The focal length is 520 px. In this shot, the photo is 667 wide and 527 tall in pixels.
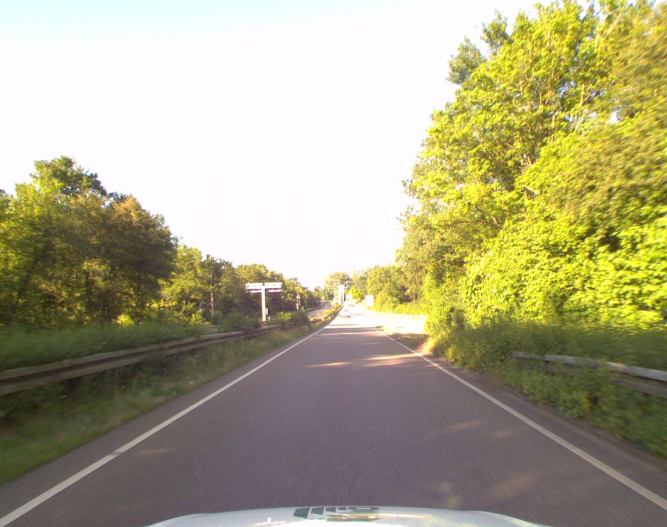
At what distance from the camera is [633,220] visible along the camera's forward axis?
11.6 m

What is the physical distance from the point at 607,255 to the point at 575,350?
577cm

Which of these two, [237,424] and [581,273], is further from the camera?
[581,273]

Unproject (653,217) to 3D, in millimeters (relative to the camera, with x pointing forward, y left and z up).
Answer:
(10430, -6250, 857)

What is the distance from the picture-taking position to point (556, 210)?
49.9 feet

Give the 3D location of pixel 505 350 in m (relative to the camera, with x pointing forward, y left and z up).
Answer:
(11.43, -3.77, -1.91)

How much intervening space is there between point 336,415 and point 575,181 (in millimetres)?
8570

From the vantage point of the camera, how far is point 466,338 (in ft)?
47.1

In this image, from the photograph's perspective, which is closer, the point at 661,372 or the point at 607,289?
the point at 661,372

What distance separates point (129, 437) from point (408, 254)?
25275 mm

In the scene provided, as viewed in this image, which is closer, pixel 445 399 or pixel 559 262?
pixel 445 399

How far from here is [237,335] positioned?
63.7 feet

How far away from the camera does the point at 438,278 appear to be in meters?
36.6

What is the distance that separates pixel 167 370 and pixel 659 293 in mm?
10304

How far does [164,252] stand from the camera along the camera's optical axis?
128ft

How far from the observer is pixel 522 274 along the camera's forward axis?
48.3 ft

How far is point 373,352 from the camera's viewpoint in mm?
20002

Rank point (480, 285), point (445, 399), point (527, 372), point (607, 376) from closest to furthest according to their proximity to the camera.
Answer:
point (607, 376) < point (445, 399) < point (527, 372) < point (480, 285)

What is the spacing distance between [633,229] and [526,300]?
3950 mm

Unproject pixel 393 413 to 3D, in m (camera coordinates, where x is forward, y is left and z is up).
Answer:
(7.86, -0.91, -2.28)

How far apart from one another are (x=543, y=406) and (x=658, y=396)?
273 cm

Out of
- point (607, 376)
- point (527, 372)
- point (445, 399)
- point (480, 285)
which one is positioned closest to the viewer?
point (607, 376)

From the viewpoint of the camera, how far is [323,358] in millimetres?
17605
